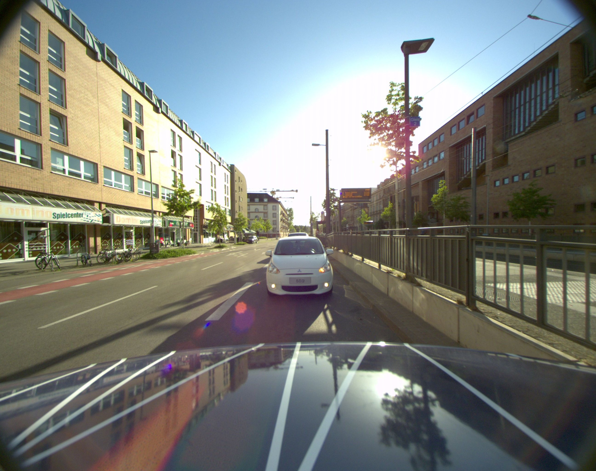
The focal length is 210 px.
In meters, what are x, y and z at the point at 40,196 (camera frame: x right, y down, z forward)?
(-18.30, -2.96, 14.81)

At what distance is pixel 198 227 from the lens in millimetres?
37818

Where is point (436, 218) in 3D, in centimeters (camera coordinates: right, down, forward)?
(3036, -431, 4630)

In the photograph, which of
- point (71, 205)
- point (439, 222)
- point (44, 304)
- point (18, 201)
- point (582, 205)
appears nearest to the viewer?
point (44, 304)

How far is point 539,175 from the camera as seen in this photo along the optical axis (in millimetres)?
24183

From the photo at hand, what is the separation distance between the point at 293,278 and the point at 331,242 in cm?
902

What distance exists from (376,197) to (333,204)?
197 feet

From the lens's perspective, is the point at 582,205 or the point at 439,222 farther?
the point at 439,222

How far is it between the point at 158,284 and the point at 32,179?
1469cm

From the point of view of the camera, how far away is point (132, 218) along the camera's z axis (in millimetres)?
21109

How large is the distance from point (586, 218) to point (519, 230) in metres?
6.14

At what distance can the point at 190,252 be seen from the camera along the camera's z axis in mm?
20527

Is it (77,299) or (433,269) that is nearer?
(433,269)

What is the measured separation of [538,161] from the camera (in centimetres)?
2351

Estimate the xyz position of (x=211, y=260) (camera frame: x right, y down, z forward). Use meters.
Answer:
(-6.39, 1.63, 15.22)

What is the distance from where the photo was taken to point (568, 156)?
2094cm

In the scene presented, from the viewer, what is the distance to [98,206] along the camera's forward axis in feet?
60.5

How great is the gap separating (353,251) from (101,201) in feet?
73.5

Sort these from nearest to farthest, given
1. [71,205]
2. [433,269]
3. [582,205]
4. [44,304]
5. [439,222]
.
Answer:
[433,269], [44,304], [71,205], [582,205], [439,222]

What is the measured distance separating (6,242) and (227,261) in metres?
13.6

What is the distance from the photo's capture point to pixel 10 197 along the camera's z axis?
1277cm

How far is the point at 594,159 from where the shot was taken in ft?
66.6

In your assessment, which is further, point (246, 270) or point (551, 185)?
point (551, 185)
